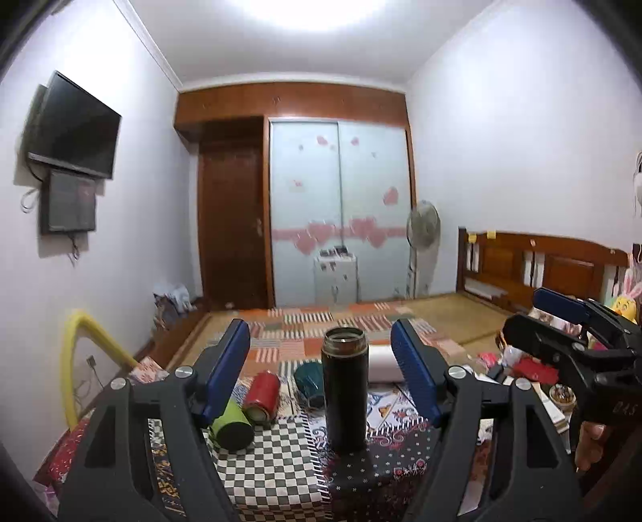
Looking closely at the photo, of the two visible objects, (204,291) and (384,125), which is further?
(204,291)

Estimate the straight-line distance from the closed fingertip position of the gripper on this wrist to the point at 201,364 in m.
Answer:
0.070

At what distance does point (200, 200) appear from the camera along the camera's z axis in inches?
107.42

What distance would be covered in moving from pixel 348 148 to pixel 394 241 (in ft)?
3.482

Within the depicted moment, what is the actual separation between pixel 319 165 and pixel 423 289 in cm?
163.9

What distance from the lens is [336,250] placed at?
2214mm

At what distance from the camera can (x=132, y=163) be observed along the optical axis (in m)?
1.344

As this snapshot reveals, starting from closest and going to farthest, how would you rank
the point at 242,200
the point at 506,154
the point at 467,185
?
the point at 506,154, the point at 467,185, the point at 242,200

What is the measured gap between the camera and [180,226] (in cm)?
243.6

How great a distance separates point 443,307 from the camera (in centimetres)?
147.4

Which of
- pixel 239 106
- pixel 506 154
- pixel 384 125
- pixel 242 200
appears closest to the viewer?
pixel 506 154

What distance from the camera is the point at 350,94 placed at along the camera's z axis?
2217 millimetres

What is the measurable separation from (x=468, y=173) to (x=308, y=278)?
5.719 ft

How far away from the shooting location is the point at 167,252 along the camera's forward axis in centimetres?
209.5

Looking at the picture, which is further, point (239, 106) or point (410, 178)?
point (410, 178)

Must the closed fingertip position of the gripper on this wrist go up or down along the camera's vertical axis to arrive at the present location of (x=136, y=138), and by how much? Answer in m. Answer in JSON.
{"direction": "up", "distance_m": 0.968}

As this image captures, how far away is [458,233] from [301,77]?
2.185 meters

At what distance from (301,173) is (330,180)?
291 millimetres

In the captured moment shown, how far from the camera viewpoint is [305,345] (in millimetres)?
1082

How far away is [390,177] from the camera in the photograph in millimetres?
2411

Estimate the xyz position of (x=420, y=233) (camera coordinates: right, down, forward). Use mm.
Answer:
(839, -218, 1959)

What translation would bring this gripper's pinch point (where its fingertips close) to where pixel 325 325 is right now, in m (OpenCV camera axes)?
(0.022, 0.329, 1.179)

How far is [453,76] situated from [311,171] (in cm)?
164.6

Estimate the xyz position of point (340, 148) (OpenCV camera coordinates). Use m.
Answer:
(0.193, -1.109, 2.311)

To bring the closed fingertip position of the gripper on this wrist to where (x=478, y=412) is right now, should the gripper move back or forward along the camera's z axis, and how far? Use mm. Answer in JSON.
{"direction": "back", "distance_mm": 80}

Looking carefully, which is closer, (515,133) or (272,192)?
(515,133)

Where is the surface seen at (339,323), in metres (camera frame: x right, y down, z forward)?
(0.100, 0.359, 1.333)
